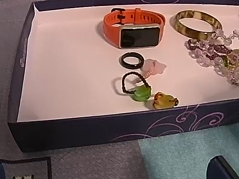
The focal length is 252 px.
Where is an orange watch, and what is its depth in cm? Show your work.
Position in the image: (132, 27)
Endpoints: (102, 28), (163, 28)
Size in the image = 163 − 102 = 61 px
Actual size ≈ 6.4 cm
Depth = focal length × actual size / size in the image = 252 × 6.4 / 61 = 26.4 cm
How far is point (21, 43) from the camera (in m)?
0.219
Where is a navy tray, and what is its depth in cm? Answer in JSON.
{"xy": [185, 122], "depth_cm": 17.2}
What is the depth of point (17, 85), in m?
0.180
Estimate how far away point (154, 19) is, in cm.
28.1
